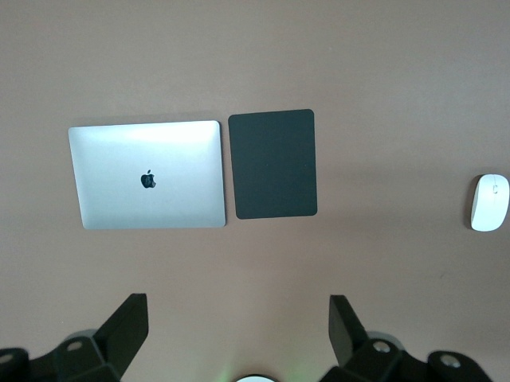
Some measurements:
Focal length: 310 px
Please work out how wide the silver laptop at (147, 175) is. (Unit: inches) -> 8 in wide.
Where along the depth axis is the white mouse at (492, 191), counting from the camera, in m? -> It's about 0.57 m away.
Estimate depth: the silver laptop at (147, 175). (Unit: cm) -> 62 cm or so.
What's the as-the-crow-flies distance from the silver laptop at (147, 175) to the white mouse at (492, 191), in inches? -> They're about 26 in apart.
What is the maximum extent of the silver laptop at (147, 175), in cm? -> Best guess, 30 cm.
